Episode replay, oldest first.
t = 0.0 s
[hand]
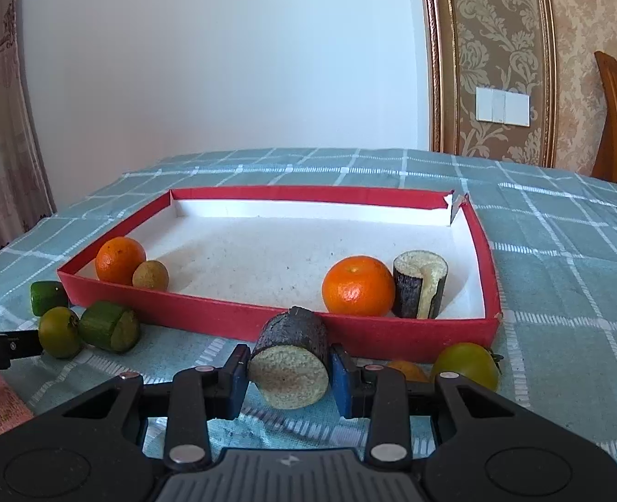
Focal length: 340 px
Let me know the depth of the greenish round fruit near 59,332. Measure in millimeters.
176 mm
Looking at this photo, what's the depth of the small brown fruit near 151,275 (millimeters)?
229 mm
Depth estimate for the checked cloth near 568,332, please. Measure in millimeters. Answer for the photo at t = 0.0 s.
180 mm
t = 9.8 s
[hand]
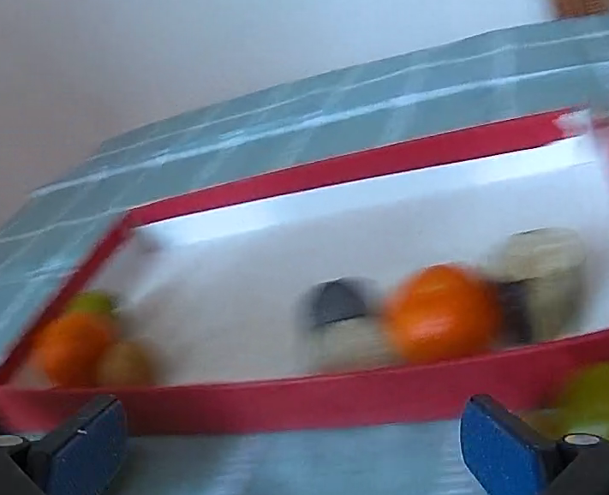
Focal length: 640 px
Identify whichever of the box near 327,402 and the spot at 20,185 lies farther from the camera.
the spot at 20,185
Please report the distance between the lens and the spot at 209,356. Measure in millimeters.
317 mm
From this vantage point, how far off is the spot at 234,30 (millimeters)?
933 mm
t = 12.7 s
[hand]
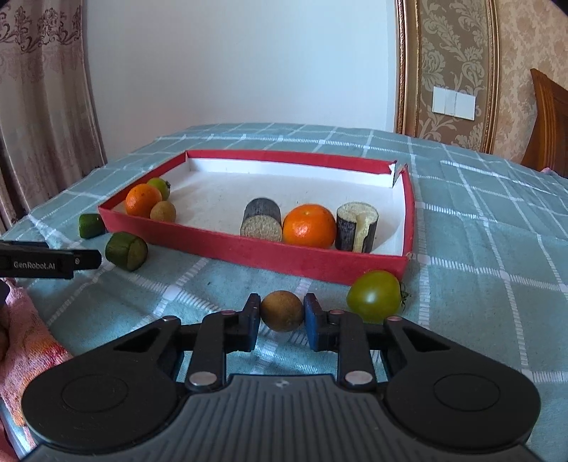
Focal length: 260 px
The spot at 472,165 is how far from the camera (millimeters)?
412 mm
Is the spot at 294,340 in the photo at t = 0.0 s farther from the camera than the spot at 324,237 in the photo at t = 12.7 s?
nope
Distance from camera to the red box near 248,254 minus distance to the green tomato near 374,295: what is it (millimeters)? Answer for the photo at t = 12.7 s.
56 mm
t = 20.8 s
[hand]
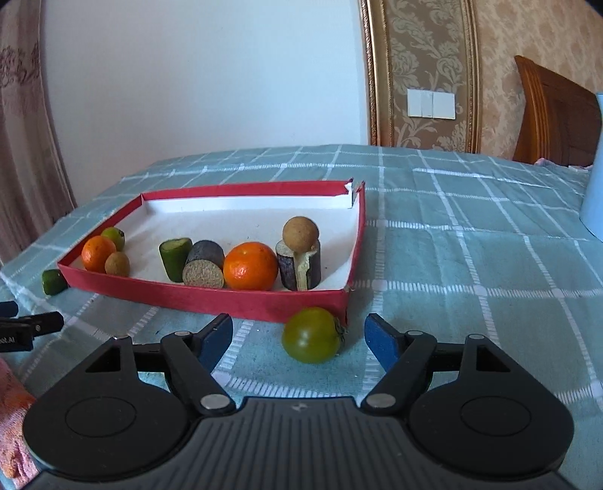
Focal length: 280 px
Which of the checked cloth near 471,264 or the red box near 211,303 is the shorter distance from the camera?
the red box
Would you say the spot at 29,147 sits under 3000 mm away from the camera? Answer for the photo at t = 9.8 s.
yep
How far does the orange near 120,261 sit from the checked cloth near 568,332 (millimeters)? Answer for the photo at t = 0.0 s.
327 mm
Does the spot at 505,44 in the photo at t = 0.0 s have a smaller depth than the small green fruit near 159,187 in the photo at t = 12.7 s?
nope
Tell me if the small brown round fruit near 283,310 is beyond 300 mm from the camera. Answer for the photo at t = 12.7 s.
nope
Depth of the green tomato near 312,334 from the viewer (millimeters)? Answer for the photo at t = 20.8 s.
151 mm
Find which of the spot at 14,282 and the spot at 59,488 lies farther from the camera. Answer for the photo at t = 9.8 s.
the spot at 14,282
